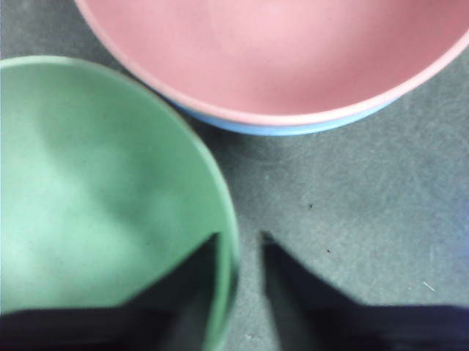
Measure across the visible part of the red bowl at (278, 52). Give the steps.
Physical size ≈ 9.9 cm
Edges: (126, 67), (444, 67)
Size in pixels = 444 − 126 = 318 px
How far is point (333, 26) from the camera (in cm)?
18.4
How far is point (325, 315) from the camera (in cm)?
7.8
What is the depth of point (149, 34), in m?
0.146
